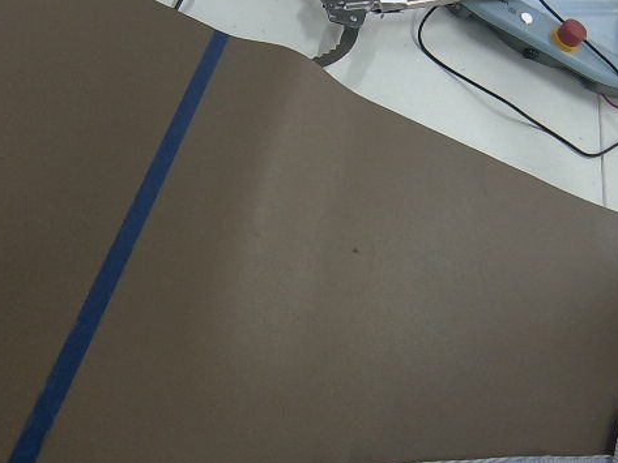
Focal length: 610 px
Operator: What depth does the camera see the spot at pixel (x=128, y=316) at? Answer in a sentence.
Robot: From the lens, the spot at pixel (x=128, y=316) is about 0.286 m away.
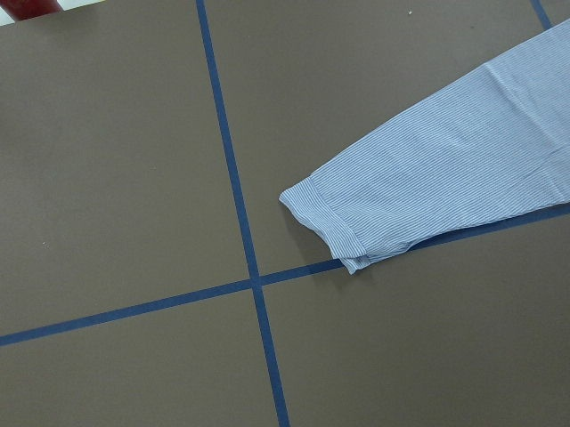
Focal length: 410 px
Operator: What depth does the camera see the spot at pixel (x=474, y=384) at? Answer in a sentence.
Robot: From the lens, the spot at pixel (x=474, y=384) is about 0.392 m away.
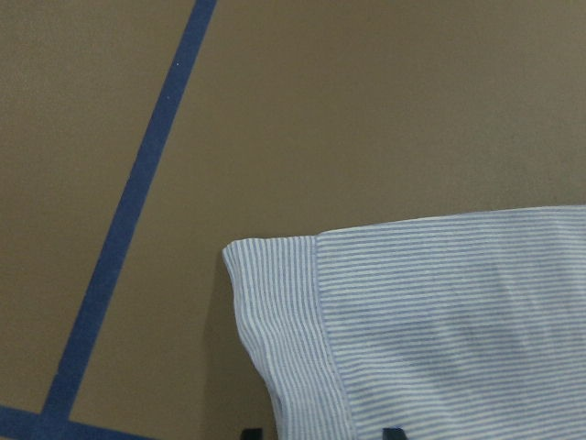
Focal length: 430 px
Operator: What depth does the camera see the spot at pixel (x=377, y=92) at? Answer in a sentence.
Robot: From the lens, the spot at pixel (x=377, y=92) is about 0.223 m away.
